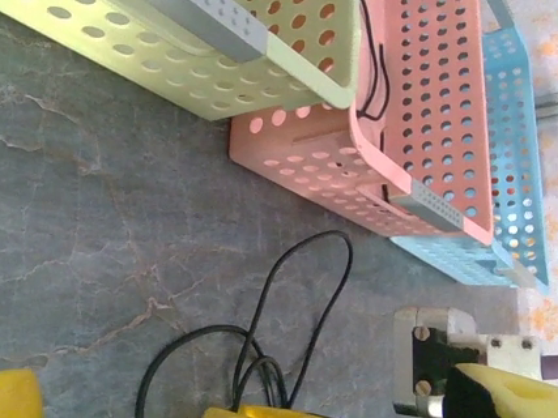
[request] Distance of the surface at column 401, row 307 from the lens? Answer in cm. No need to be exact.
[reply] about 45 cm
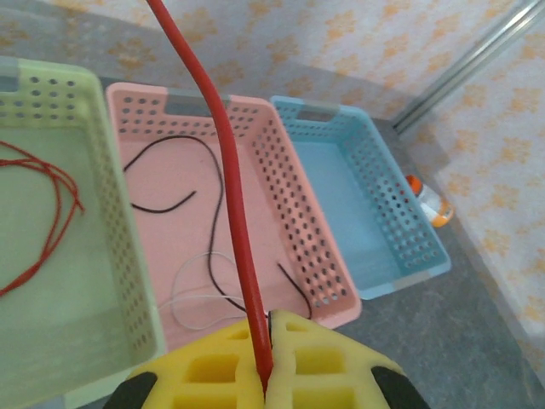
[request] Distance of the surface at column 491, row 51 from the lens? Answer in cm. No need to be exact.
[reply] about 65 cm
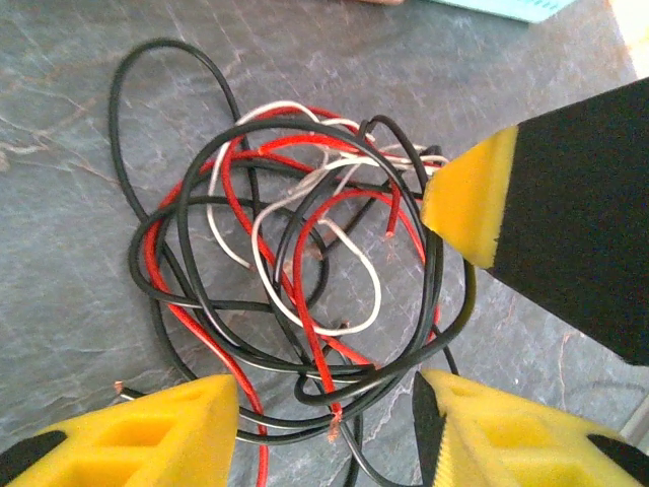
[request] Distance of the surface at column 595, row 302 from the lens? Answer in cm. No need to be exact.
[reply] about 8 cm
